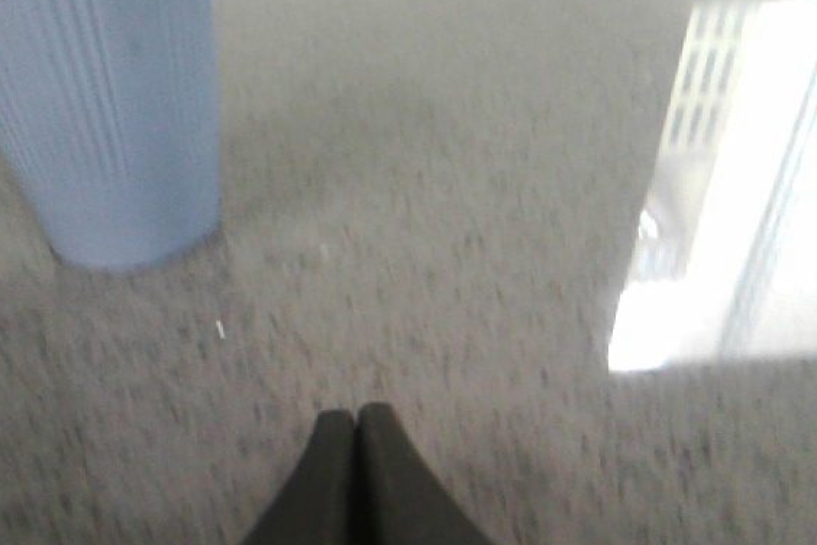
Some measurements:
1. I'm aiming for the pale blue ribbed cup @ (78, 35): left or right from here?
left
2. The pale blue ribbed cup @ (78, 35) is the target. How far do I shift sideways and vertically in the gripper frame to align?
left 6.9 cm and up 6.2 cm
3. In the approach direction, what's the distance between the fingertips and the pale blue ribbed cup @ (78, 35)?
~8.8 cm
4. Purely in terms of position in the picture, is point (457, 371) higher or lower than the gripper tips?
higher
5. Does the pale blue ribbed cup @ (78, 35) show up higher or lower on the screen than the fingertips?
higher
